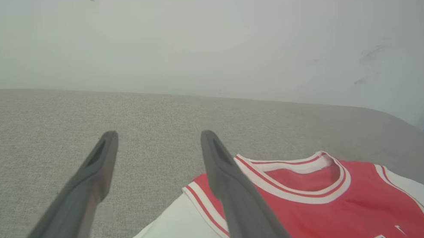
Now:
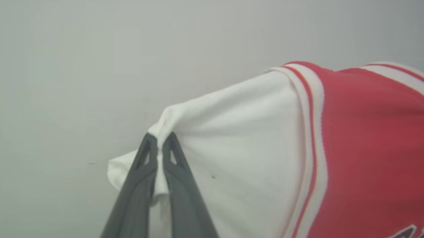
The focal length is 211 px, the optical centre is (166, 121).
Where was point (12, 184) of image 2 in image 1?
[9, 13]
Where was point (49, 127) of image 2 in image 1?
out of view
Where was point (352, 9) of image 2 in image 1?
out of view
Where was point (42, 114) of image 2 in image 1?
out of view
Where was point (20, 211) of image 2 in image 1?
[14, 42]
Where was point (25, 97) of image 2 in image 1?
out of view
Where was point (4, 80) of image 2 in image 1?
out of view
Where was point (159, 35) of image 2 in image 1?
out of view
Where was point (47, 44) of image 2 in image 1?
out of view
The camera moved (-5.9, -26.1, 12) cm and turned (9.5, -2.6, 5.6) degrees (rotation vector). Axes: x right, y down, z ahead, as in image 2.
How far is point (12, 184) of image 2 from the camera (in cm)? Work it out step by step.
Same point in image 1: (9, 13)
Lens distortion: too large to triangulate
Depth by eye ≈ 41.3 cm
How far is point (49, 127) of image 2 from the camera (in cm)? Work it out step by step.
Same point in image 1: out of view, so can't triangulate
Depth by eye ≈ 38.0 cm
